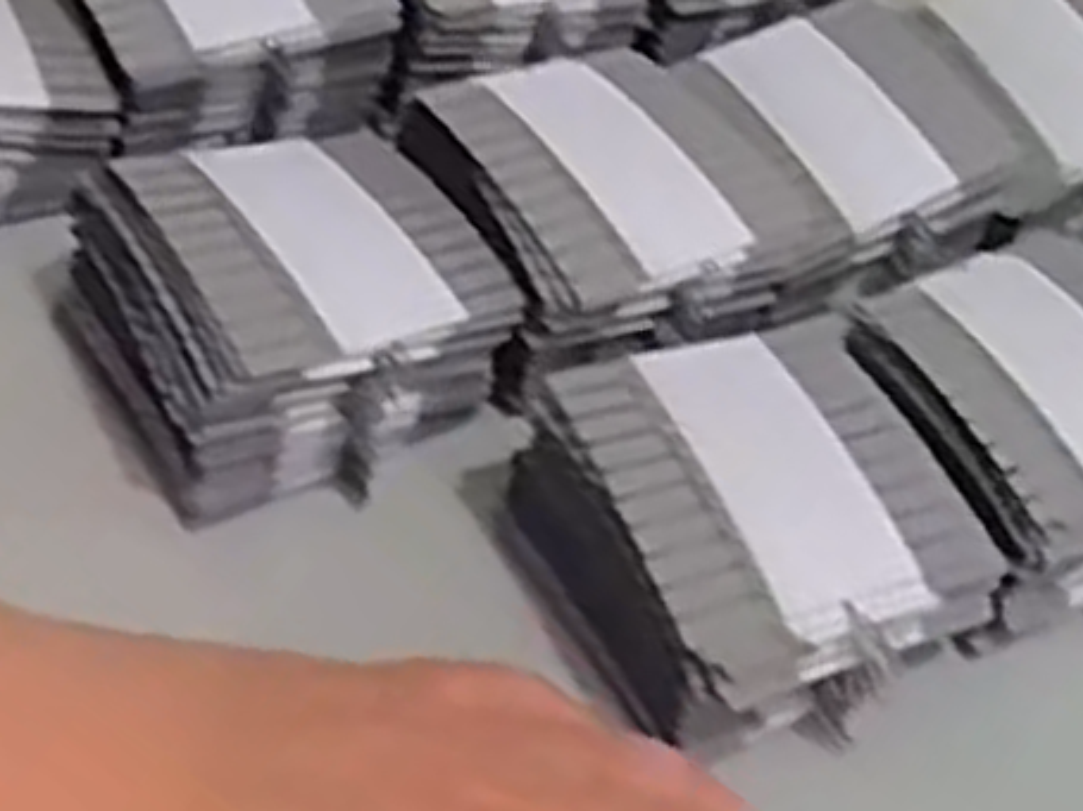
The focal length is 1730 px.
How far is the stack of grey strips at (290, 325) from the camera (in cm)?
43.8
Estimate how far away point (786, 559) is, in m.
0.390
